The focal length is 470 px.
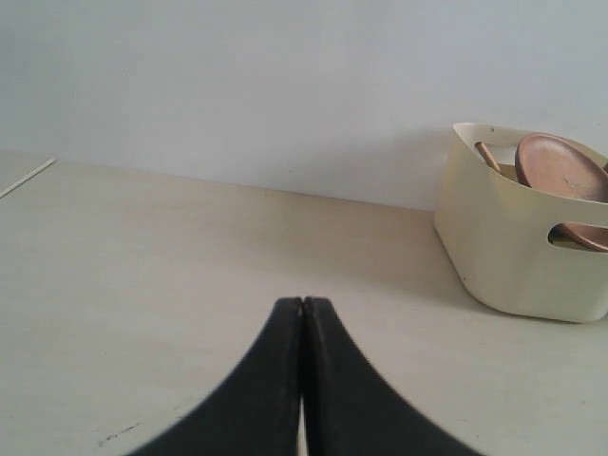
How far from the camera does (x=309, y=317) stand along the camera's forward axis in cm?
10.2

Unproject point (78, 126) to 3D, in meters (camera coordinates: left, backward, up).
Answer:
(0.319, -0.672, 0.114)

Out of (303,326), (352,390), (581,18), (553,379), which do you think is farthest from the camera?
(581,18)

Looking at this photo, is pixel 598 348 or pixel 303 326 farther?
pixel 598 348

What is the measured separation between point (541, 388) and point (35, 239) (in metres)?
0.52

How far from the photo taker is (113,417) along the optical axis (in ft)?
1.09

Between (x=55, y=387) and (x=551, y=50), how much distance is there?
0.65 meters

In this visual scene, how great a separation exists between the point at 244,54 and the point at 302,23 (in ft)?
0.28

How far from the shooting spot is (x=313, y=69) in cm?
62.2

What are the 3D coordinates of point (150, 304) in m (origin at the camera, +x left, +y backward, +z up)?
(0.143, -0.443, -0.092)

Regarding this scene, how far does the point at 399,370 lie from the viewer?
40.4 cm

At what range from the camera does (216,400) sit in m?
0.07

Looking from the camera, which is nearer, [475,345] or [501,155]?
[475,345]

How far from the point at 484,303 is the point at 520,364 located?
0.297ft

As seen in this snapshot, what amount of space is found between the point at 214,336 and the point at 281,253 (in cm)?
16.1

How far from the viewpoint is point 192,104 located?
65.0cm

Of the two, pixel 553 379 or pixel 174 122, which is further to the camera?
pixel 174 122

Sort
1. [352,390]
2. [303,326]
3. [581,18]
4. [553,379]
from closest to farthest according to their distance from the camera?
[352,390]
[303,326]
[553,379]
[581,18]

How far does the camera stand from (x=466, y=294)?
1.735ft

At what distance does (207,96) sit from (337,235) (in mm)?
261

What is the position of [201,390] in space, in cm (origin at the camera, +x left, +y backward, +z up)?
(7.7, -36.1, -14.1)

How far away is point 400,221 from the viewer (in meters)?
0.67

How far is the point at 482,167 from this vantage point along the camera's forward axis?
499 millimetres
